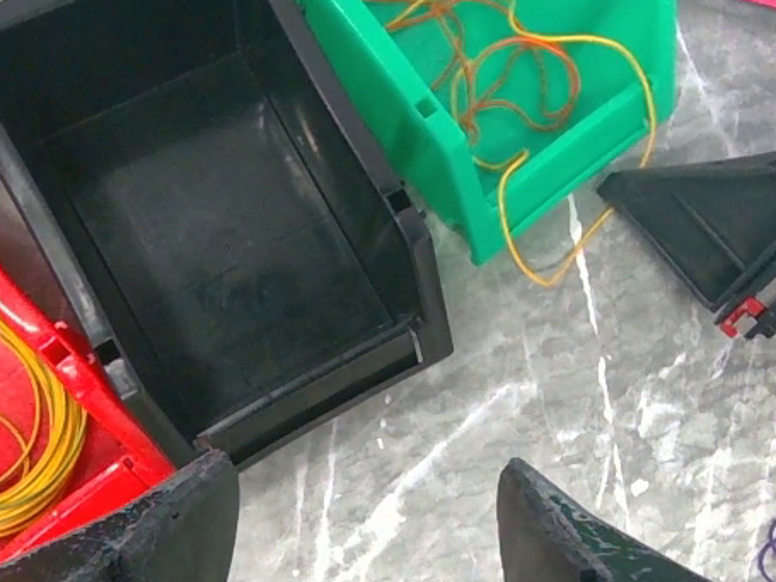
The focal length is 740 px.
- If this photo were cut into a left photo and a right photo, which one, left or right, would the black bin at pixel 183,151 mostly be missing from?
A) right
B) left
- A
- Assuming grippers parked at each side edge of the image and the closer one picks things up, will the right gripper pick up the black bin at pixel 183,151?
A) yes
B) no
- B
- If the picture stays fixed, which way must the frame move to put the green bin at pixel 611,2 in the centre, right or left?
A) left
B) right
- B
